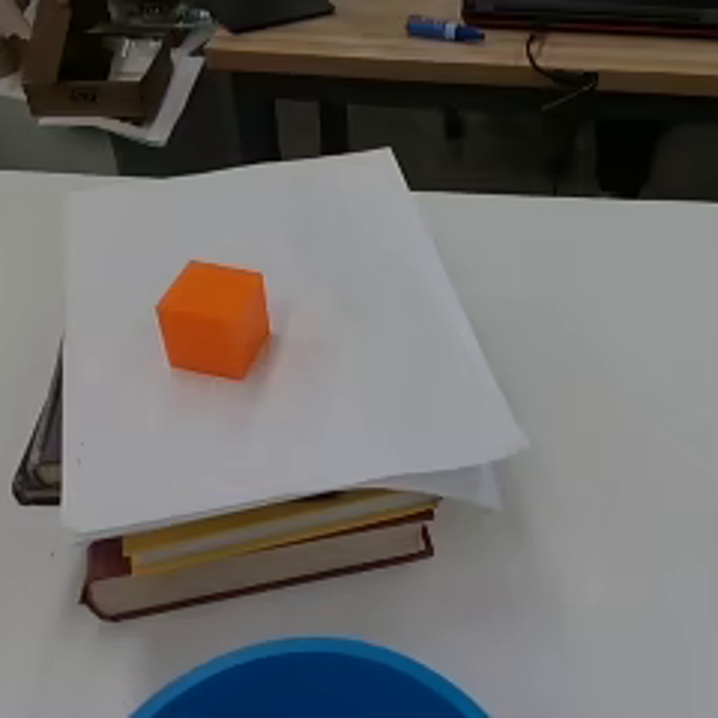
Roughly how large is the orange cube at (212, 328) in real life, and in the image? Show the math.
True size ~ 5.8 cm
Edges: (207, 376), (220, 263)
Size in the image = sqrt((220 - 207)**2 + (376 - 263)**2) = 114 px
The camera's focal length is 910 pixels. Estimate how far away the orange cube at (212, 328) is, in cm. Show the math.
Distance = focal length * true size / size in the image = 910 * 5.8 / 114 = 46.3 cm
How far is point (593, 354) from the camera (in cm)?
64.5
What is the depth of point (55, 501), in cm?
44.1
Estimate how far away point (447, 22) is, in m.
1.237
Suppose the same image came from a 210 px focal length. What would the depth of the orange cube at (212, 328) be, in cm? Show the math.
Distance = focal length * true size / size in the image = 210 * 5.8 / 114 = 10.7 cm
